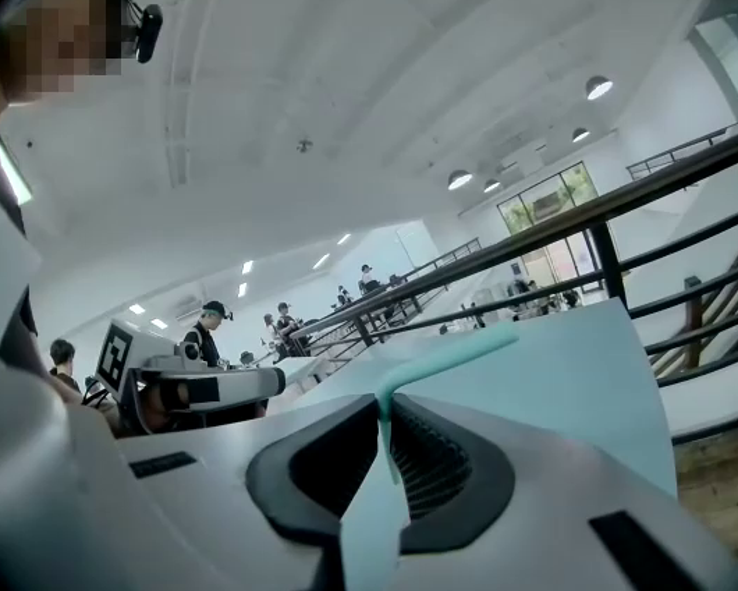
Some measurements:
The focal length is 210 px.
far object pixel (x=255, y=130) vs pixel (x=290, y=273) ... Pixel (x=290, y=273).
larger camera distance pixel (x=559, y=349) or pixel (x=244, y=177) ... Pixel (x=244, y=177).
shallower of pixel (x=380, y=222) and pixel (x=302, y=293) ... Pixel (x=380, y=222).
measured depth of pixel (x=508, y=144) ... 4.51 metres.
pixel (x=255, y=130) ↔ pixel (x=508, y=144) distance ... 6.39 metres.
